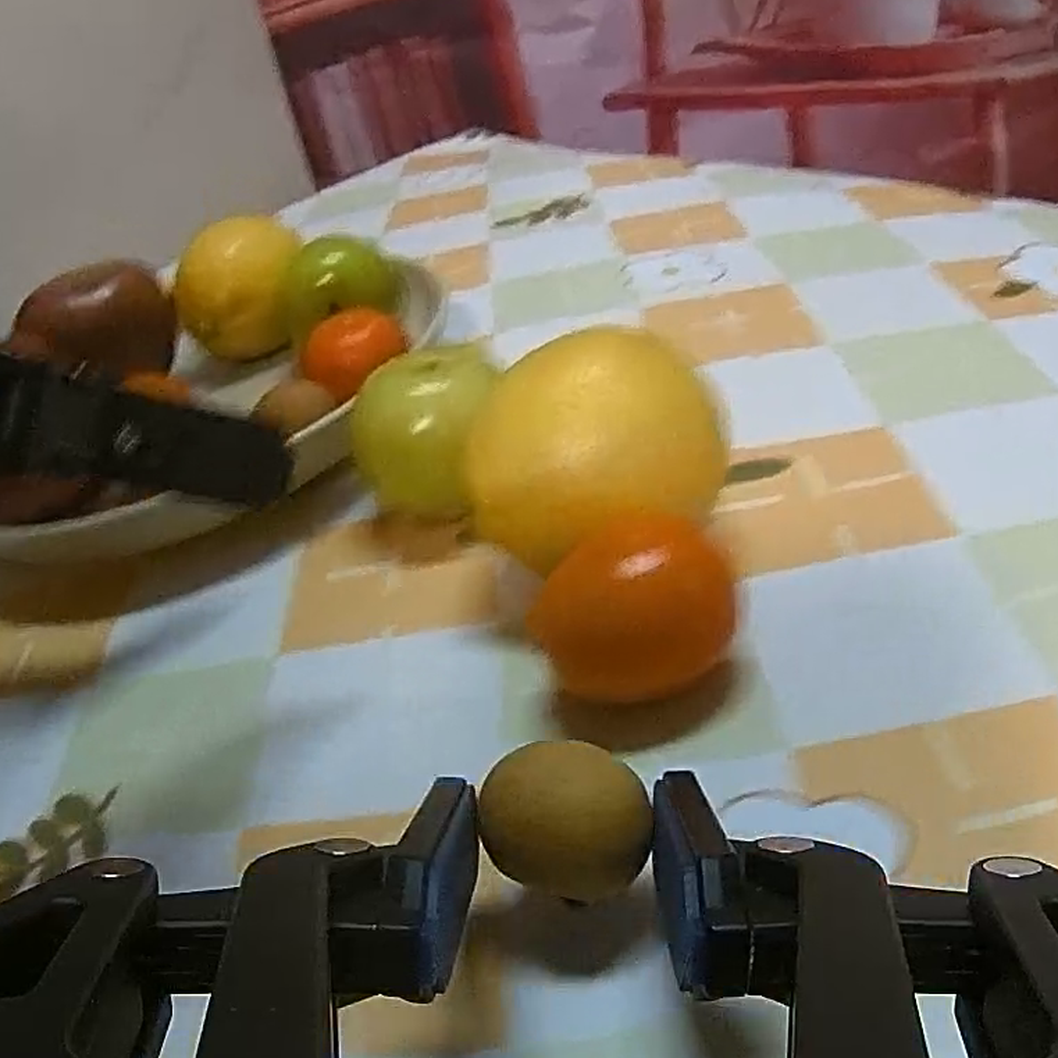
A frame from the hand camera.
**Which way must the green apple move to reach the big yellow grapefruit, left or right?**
right

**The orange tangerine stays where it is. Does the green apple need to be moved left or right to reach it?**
right

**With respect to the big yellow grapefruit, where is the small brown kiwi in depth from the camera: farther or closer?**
closer

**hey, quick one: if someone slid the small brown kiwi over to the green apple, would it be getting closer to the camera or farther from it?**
farther

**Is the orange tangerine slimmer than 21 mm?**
No

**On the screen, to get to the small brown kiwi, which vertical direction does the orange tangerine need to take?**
down

